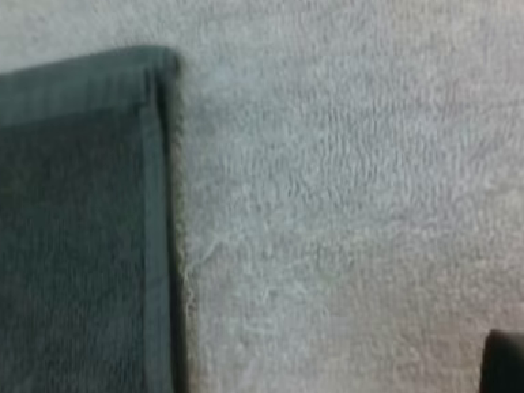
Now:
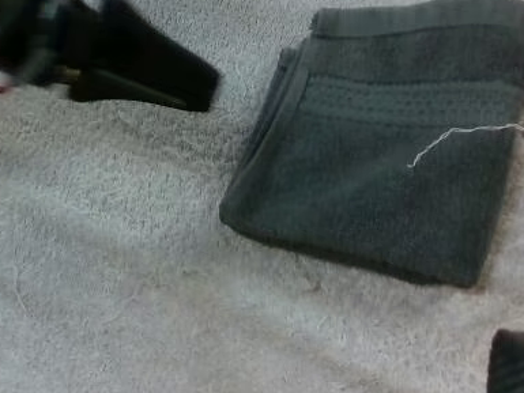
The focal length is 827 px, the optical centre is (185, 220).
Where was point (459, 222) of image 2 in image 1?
out of view
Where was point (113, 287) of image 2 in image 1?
out of view
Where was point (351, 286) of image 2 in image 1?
out of view
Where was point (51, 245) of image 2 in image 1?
out of view
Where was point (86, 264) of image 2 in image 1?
out of view
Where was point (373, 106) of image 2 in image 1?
out of view
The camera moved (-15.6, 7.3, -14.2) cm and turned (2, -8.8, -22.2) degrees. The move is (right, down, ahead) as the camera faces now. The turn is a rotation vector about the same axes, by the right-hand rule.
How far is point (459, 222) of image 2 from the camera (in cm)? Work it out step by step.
Match in image 1: out of view, so can't triangulate
Depth by eye: about 42.8 cm
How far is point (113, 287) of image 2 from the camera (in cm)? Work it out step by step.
Match in image 1: out of view, so can't triangulate
Depth by eye: about 49.7 cm
